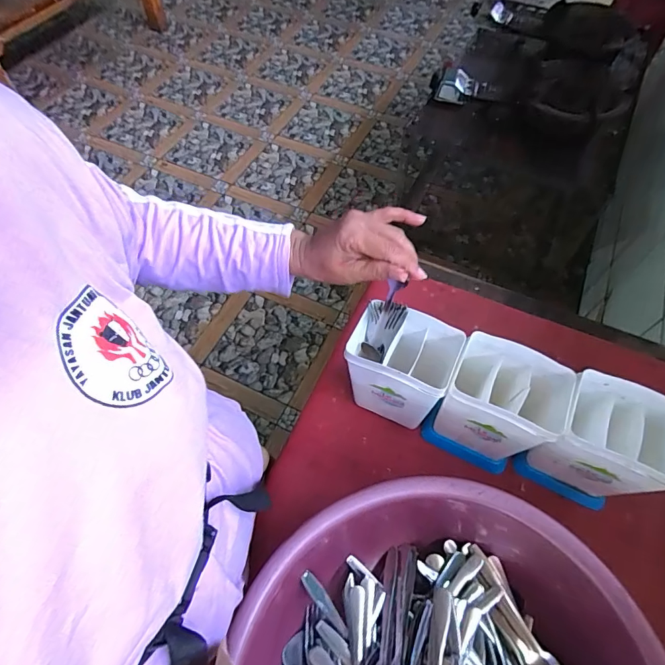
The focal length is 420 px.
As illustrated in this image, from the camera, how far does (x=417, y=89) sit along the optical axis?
2.206m

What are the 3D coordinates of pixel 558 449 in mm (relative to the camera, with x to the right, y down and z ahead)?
(254, 132, 469)

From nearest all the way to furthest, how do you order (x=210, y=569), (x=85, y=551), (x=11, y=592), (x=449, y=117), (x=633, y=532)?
(x=11, y=592) < (x=85, y=551) < (x=210, y=569) < (x=633, y=532) < (x=449, y=117)

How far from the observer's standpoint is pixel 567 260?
5.133ft

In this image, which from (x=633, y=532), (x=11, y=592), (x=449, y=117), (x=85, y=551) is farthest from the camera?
(x=449, y=117)

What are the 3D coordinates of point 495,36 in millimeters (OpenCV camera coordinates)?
(628, -1141, 1595)

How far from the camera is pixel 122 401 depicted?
0.724 ft

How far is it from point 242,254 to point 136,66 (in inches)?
103.14

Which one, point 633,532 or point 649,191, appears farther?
point 649,191

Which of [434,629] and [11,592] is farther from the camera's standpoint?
[434,629]

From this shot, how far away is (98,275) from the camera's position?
23.0 cm

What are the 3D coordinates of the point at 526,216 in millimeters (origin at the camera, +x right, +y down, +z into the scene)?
(808, -484, 1732)

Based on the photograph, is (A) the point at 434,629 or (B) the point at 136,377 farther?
(A) the point at 434,629

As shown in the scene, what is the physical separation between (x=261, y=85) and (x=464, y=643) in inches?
97.22

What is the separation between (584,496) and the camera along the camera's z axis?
0.543 m

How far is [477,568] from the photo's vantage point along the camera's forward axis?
477 mm

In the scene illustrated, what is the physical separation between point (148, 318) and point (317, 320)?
1219 millimetres

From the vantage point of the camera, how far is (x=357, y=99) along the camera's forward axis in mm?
2163

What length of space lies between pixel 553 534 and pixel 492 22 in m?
1.812

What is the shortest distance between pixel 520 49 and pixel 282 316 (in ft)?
4.481

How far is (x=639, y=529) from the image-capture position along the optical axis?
54.4 cm

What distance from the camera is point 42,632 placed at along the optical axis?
192 mm

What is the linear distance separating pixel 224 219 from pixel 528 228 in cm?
161.9
